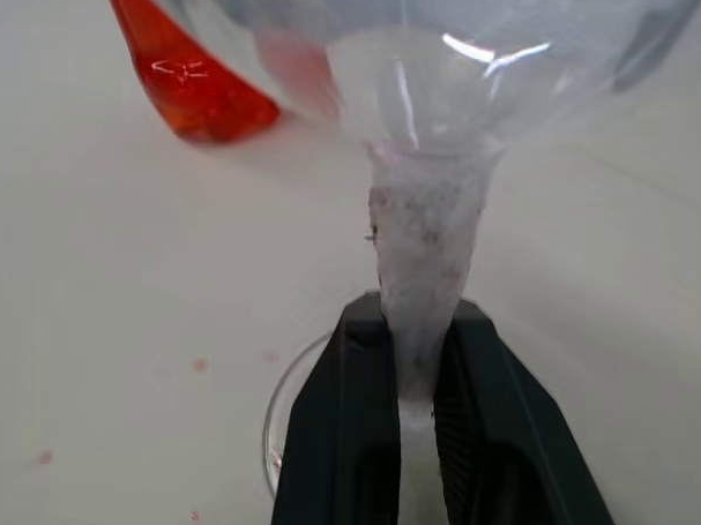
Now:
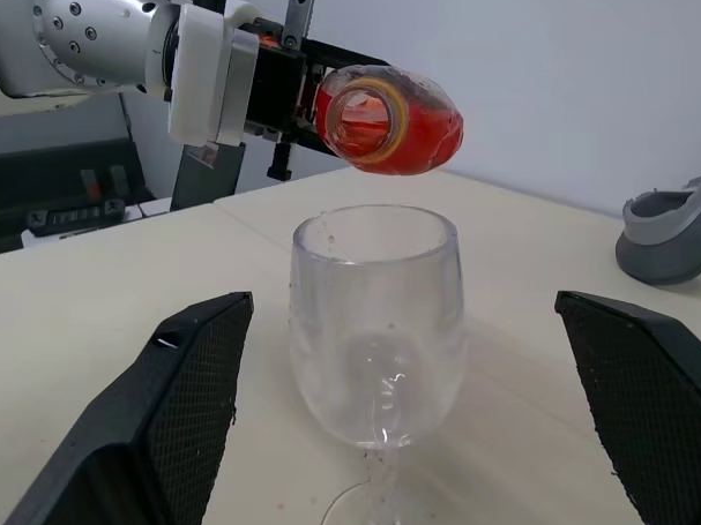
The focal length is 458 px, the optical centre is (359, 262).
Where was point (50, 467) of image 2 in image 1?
on the gripper
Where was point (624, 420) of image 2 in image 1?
on the gripper
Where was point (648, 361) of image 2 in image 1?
on the gripper
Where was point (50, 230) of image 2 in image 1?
out of view
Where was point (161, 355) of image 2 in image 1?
on the gripper
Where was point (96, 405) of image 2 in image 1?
on the gripper
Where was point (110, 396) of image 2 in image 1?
on the gripper
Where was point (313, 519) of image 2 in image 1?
[242, 412]
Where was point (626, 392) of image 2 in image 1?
on the gripper
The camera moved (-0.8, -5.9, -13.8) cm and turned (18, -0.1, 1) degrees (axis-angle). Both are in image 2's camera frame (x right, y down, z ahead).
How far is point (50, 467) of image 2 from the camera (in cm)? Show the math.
In image 1: it moves with the camera, so can't triangulate
Depth by eye ≈ 5.5 cm
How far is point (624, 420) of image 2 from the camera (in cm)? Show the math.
In image 1: it moves with the camera, so can't triangulate
Depth by eye ≈ 7.9 cm
